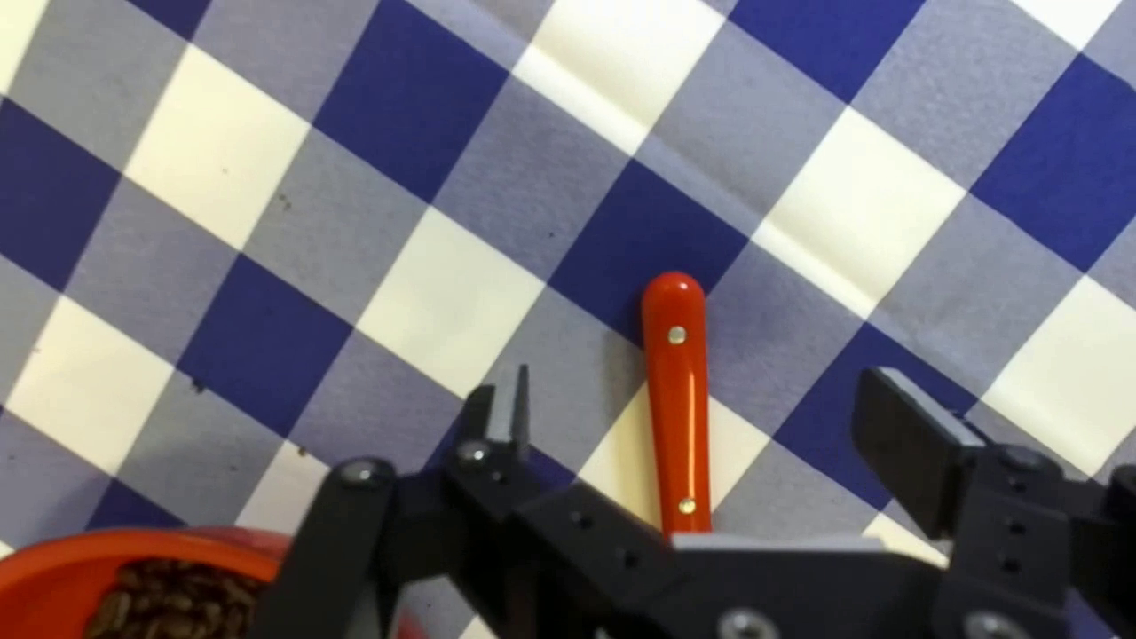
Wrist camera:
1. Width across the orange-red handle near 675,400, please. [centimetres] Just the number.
1.6
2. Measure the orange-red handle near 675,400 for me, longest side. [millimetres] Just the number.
76
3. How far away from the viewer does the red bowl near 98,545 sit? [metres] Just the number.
0.149
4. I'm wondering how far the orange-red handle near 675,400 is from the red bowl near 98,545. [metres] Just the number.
0.144
